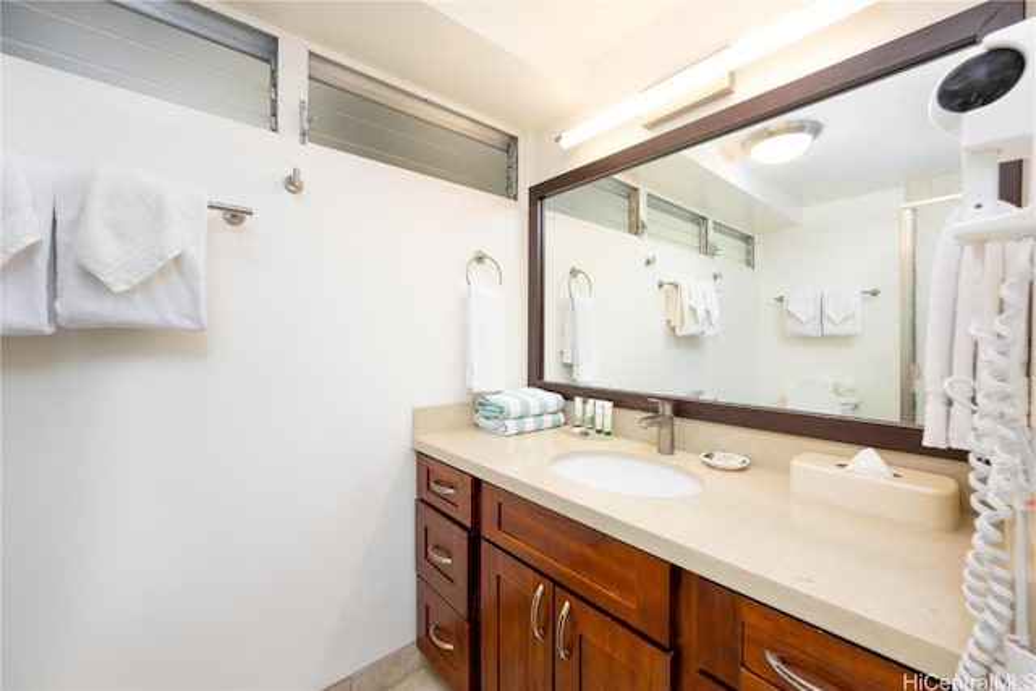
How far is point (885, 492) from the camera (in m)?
0.823
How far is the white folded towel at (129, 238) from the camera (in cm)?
90.6
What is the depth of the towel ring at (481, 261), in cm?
167.0
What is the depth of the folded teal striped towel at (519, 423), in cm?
156.0
